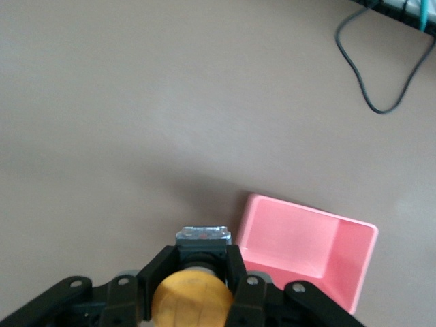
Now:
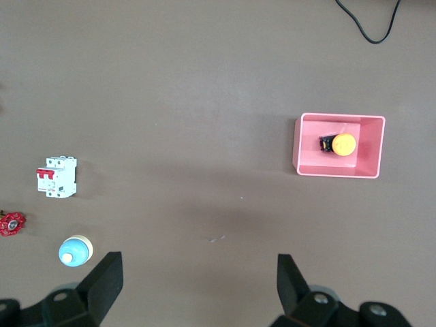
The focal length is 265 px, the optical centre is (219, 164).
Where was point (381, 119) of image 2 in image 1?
[370, 228]
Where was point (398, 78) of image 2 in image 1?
[400, 166]
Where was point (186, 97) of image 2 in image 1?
[98, 124]
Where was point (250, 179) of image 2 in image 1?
hidden
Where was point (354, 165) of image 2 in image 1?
[320, 276]
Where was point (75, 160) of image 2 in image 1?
out of view
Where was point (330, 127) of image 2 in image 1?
[297, 215]
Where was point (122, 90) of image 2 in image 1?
[2, 92]
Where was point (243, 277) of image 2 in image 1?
out of view
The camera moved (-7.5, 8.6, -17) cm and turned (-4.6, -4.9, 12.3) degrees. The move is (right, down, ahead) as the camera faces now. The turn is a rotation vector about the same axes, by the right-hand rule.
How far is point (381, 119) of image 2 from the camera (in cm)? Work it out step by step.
Match in image 1: (370, 228)
Lens distortion: small
With the camera's turn undone = (370, 228) rotated by (4.6, 4.9, -12.3) degrees = (408, 172)
Shift in y = 172 − 119 = 53 px
Pixels from centre = 172 − 164 = 8 px
Depth = (focal length × move down − pixels from centre × move ahead) ÷ shift = (265 × 8.6 − 8 × (-17)) ÷ 53 = (2279 − (-136)) ÷ 53 = 2415 ÷ 53 = 45.6 cm
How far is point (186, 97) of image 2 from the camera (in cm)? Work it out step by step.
Match in image 1: (98, 124)
Lens distortion: small
With the camera's turn undone = (98, 124) rotated by (4.6, 4.9, -12.3) degrees = (115, 128)
Shift in x = 115 − 186 = -71 px
Pixels from centre = 115 − 219 = -104 px
Depth = (focal length × move right − pixels from centre × move ahead) ÷ shift = (265 × (-7.5) − (-104) × (-17)) ÷ (-71) = (-1987.5 − 1768) ÷ (-71) = -3755.5 ÷ (-71) = 52.9 cm
